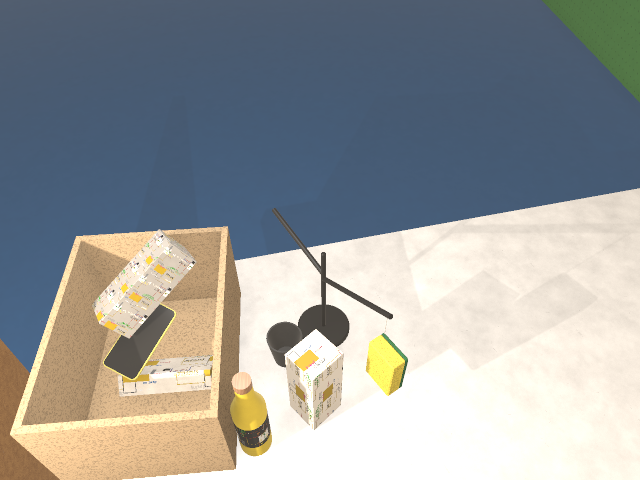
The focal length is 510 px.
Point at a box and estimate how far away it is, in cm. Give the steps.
Pixel: (143, 284)
Endpoints: (106, 326), (179, 243)
Size in the image = √((179 - 106)² + (326 - 243)²) = 111 px
Physical size ≈ 19.7 cm
Depth = focal length × physical size / size in the image = 510 × 19.7 / 111 = 90.5 cm
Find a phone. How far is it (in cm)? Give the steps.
Pixel: (139, 344)
Endpoints: (118, 372), (160, 304)
Size in the image = √((160 - 118)² + (372 - 304)²) = 80 px
Physical size ≈ 14.4 cm
Depth = focal length × physical size / size in the image = 510 × 14.4 / 80 = 91.8 cm
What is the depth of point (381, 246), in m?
1.286
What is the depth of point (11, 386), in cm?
129.3
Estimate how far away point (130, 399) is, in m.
1.006
